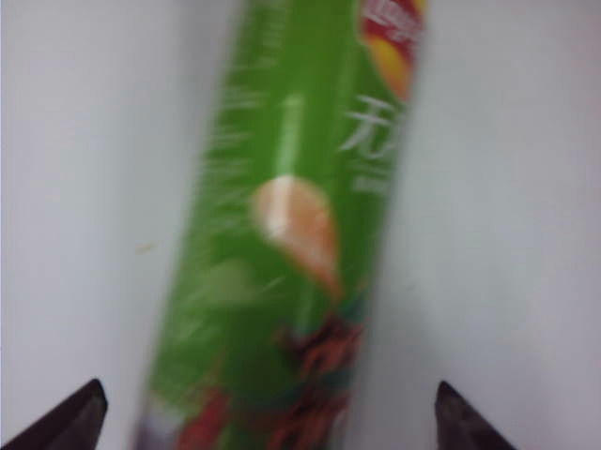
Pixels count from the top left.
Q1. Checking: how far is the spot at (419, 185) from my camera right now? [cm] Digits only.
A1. 18.1

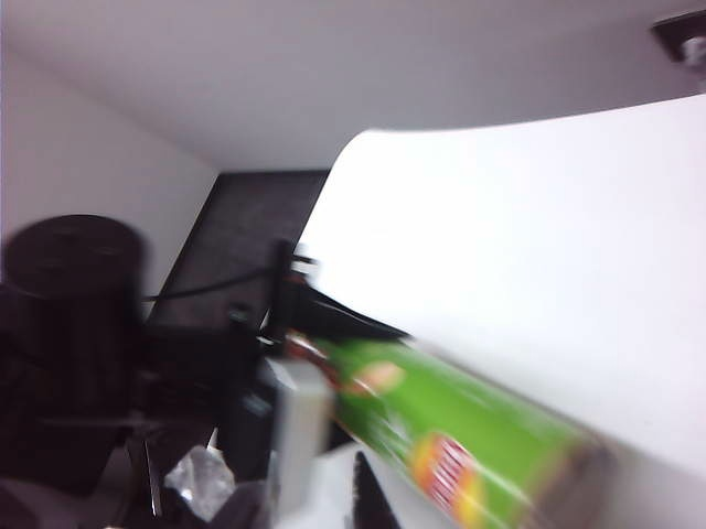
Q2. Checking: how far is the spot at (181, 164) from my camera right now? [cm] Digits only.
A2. 261.4

